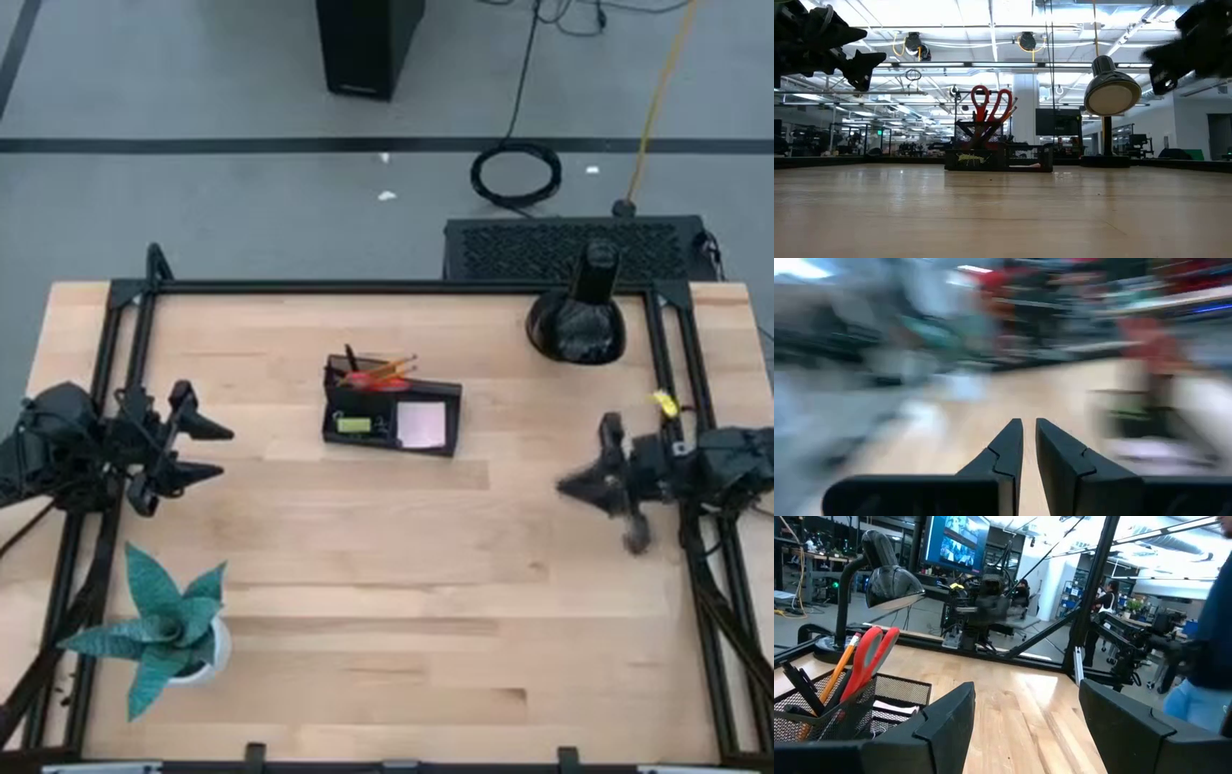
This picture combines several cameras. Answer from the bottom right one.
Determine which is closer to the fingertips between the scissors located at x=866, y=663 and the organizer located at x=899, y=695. the scissors
